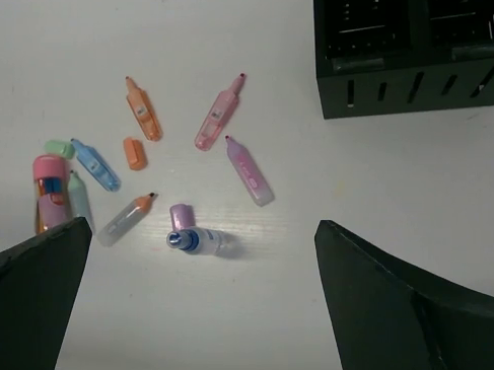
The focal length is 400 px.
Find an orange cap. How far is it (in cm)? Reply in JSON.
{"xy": [134, 153], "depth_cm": 55.8}
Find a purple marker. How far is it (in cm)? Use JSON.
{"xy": [248, 170], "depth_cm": 50.7}
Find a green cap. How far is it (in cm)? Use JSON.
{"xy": [60, 148], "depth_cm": 60.4}
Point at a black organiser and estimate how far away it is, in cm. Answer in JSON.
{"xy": [420, 39], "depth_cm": 35.4}
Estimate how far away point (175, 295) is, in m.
0.519
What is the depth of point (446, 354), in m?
0.065
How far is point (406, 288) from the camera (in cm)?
8.4
